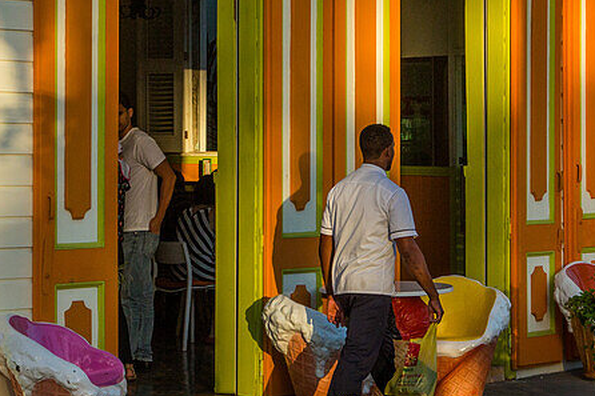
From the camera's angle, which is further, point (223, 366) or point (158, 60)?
point (158, 60)

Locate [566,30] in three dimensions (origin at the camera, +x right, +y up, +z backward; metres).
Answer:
(2.11, 1.31, -13.00)

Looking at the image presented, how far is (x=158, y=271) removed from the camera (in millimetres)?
13711

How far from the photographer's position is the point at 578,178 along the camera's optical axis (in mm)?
13189

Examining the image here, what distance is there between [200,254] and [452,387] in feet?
8.18

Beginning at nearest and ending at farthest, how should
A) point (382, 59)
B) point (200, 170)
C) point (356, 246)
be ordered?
point (356, 246), point (382, 59), point (200, 170)

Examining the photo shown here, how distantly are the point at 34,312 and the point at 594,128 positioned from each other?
529 cm

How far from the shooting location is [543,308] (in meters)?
13.0

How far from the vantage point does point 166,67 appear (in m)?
15.8

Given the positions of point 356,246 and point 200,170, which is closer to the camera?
point 356,246

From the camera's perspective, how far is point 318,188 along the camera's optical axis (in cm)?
1141

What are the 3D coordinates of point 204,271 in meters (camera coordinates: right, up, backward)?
(-0.71, -0.56, -13.09)

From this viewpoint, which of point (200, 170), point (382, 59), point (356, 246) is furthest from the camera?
point (200, 170)

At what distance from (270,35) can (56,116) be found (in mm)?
1742

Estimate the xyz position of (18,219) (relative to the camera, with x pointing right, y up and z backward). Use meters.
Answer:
(-1.62, -0.12, -9.90)

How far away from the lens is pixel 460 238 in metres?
13.3

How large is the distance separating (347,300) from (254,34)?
2273 mm

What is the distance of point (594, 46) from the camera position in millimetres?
13316

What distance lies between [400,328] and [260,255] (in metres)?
1.24

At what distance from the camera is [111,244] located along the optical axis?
10264 millimetres

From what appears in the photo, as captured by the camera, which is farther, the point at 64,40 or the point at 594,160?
the point at 594,160

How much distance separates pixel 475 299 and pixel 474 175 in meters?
1.13

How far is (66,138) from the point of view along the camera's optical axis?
33.1ft
